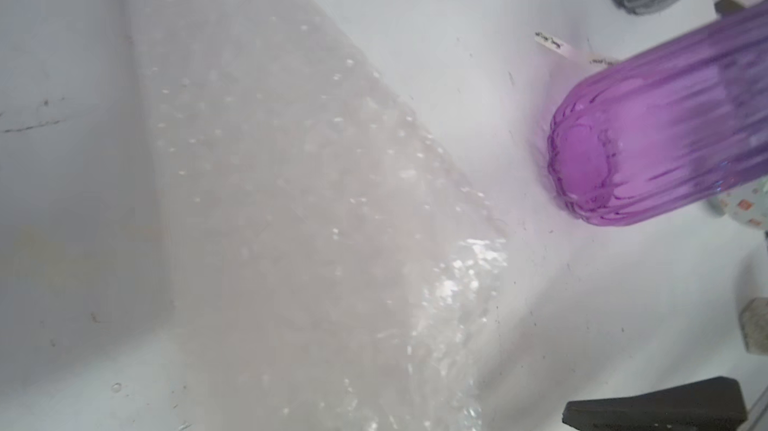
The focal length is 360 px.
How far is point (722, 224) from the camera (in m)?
0.400
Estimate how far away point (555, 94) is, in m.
0.286
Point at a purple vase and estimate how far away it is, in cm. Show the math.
Position in the image: (753, 93)
Edge pixels: (700, 28), (760, 176)
Size in pixels = √((760 − 700)² + (176 − 28)²) = 160 px
True size ≈ 8.6 cm
Depth = focal length × true size ÷ size in pixels = 360 × 8.6 ÷ 160 = 19.4 cm
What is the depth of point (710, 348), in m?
0.378
